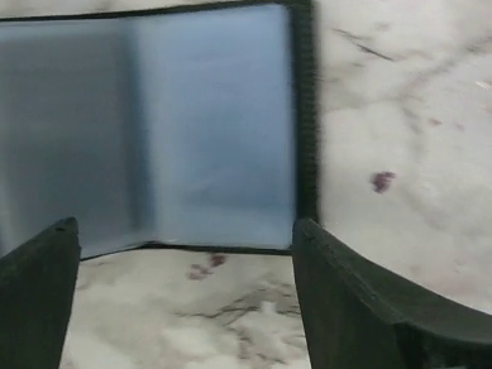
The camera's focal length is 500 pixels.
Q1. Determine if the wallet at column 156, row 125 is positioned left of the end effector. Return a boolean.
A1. true

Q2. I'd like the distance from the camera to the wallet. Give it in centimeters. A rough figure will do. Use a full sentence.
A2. The distance from the camera to the wallet comes out to 21 cm.

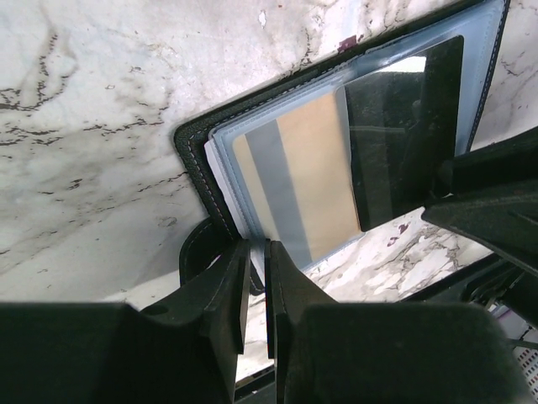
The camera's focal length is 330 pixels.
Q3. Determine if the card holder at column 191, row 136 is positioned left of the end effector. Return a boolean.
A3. true

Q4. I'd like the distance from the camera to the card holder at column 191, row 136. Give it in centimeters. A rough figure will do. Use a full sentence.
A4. The distance from the camera to the card holder at column 191, row 136 comes out to 11 cm.

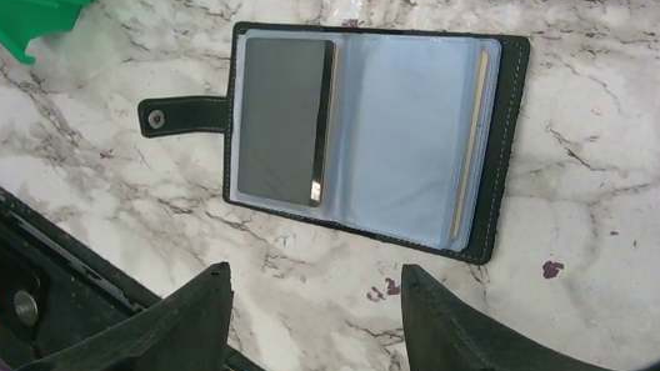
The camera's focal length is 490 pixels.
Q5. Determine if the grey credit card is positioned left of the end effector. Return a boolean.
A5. true

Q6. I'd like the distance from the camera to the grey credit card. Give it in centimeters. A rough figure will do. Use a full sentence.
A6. The distance from the camera to the grey credit card comes out to 26 cm.

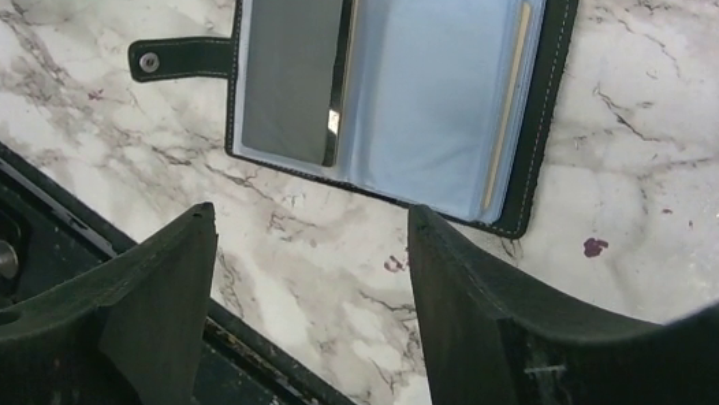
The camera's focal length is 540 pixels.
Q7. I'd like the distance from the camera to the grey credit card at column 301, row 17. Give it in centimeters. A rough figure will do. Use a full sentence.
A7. The distance from the camera to the grey credit card comes out to 25 cm.

